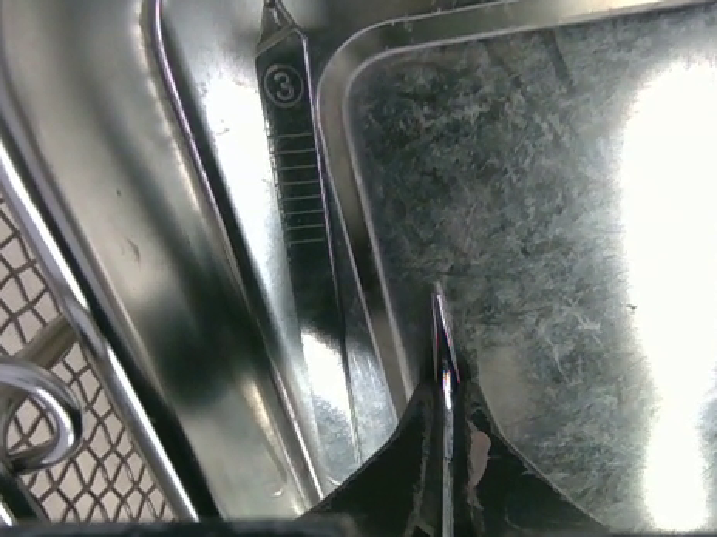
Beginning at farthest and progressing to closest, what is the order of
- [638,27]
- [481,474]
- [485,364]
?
1. [485,364]
2. [638,27]
3. [481,474]

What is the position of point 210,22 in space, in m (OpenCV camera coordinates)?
(-0.024, -0.041, 0.120)

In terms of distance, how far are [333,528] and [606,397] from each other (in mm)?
129

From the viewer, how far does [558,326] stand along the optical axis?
0.139 metres

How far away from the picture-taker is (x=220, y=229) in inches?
5.30

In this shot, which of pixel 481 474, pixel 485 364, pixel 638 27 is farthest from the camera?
pixel 485 364

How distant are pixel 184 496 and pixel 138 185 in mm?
52

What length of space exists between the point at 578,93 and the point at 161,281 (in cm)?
8.1

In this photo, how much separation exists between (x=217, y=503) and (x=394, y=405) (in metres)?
0.050

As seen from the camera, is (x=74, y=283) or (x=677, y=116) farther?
(x=677, y=116)

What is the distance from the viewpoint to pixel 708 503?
0.518 ft

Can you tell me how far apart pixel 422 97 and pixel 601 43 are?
33 mm

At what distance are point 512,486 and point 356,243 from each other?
0.065 metres

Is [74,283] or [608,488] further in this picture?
[608,488]

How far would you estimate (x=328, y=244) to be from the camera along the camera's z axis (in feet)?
0.443

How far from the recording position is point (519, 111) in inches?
4.77

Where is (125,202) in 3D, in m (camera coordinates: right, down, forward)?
(-0.037, -0.010, 0.115)

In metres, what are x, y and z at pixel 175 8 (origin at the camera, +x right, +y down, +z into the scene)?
(-0.030, -0.043, 0.120)

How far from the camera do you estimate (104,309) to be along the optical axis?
9.9 cm

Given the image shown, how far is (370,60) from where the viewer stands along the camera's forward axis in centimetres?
12.0

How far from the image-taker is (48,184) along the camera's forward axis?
92 millimetres

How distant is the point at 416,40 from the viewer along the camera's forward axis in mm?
118

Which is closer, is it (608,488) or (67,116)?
(67,116)
